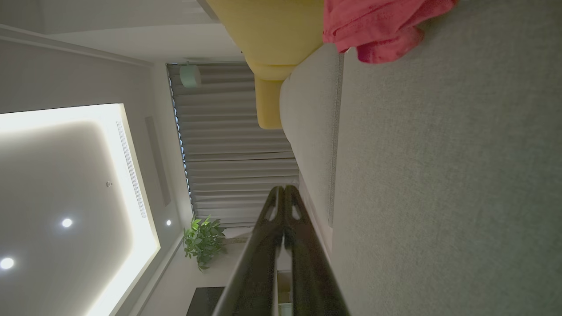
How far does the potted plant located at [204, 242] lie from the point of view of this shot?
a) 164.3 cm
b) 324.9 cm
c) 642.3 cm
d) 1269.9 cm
b) 324.9 cm
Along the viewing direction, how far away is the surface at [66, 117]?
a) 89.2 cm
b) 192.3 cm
b) 192.3 cm
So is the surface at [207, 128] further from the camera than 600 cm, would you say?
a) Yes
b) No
b) No
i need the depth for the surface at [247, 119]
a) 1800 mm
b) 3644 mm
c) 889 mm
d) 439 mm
b) 3644 mm
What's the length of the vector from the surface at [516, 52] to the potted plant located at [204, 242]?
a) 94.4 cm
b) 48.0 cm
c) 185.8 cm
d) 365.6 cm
d) 365.6 cm
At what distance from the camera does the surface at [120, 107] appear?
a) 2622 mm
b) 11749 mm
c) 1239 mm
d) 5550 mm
a) 2622 mm
